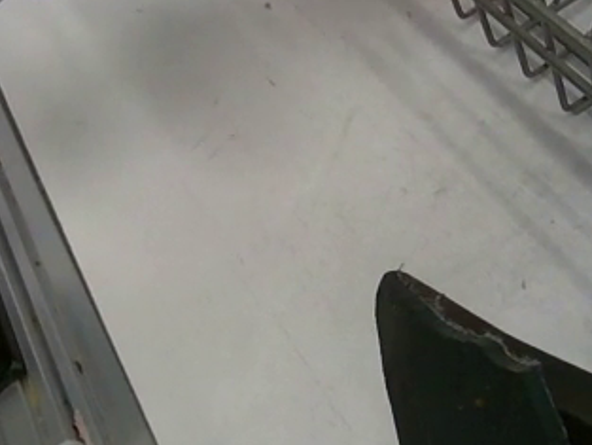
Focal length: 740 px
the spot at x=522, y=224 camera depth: 37.7 cm
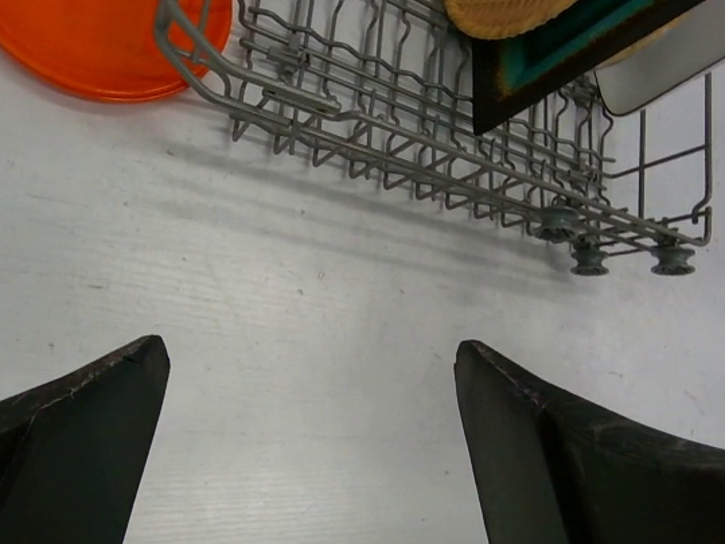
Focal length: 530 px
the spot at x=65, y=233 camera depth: 29.2 cm
